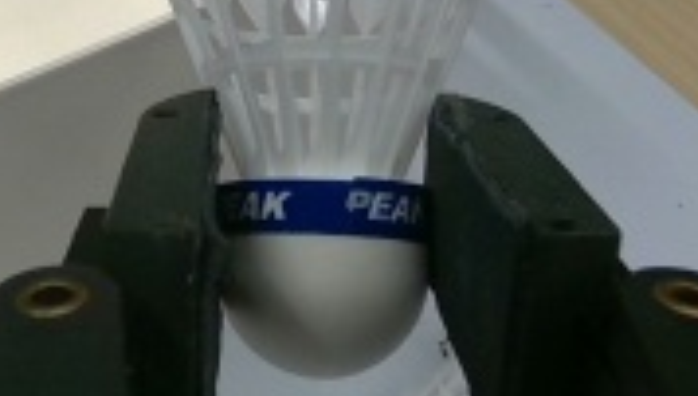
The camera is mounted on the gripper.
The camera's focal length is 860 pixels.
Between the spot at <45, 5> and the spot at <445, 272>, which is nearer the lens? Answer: The spot at <445, 272>.
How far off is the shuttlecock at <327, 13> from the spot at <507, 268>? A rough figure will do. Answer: 3cm.
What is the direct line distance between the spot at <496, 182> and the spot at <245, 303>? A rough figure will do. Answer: 3cm.
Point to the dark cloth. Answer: There isn't a dark cloth in this view.
